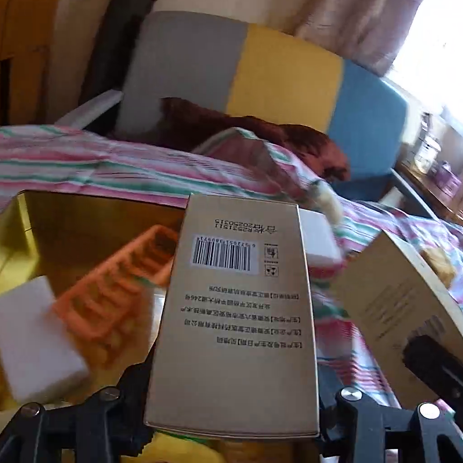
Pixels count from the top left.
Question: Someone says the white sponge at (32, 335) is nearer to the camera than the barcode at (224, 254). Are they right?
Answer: no

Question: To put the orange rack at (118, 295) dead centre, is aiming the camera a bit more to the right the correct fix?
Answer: no

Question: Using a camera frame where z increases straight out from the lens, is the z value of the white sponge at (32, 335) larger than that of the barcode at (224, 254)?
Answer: yes

